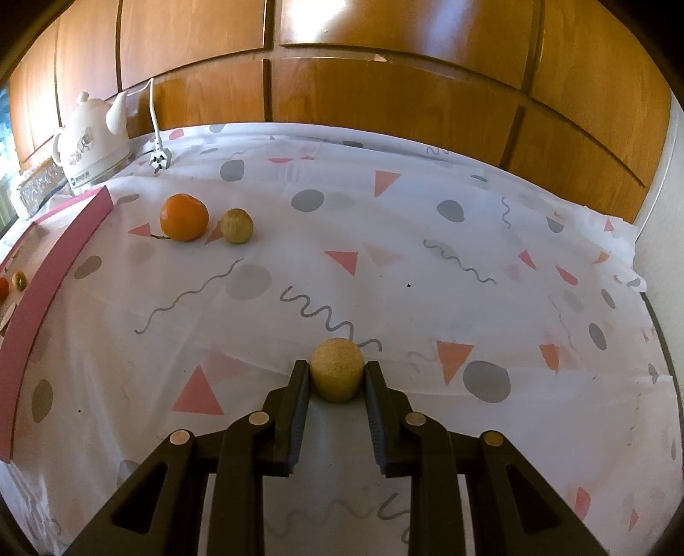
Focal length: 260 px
- Estimate the true distance between the orange near <184, 216> and the small greenish fruit near <237, 225>.
- 43 mm
- Estimate the true distance between the yellow fruit near <336, 375> and point <529, 256>.
- 226 mm
- Estimate the true distance between point <513, 291> and the patterned tablecloth near <384, 256>.
- 109 mm
- Estimate the true distance between point <414, 189> and point <321, 360>.
- 195 mm
- Estimate the true distance between point <434, 249> and point <284, 136>.
- 286 mm
- Camera distance of the orange near <184, 216>?
- 163 mm
- Can you tell if the small greenish fruit near <237, 225> is closer to the camera than point <284, 136>?
- yep
